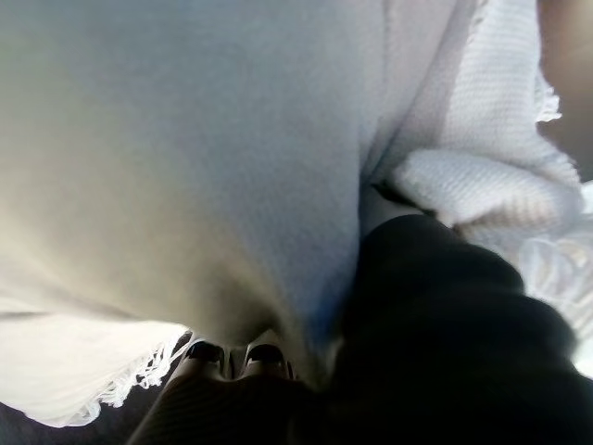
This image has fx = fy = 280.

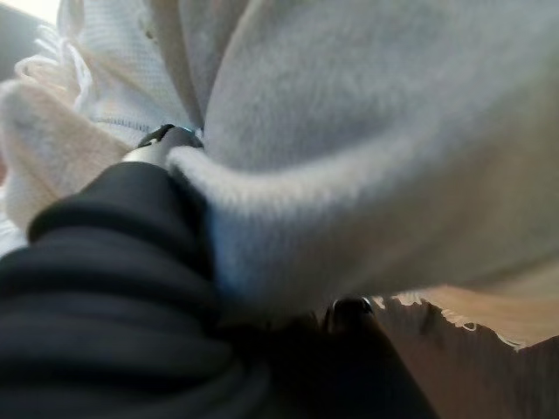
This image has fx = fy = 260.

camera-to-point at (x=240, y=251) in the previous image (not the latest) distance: 6.3 cm
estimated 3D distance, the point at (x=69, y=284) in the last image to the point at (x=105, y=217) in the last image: 1.3 cm
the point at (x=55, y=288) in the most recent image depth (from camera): 4.5 cm
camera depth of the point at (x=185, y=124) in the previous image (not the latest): 6.0 cm
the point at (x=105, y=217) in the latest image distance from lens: 5.1 cm
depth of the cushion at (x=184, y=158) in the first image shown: 6.1 cm
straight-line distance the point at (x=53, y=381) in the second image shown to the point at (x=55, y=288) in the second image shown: 1.4 cm
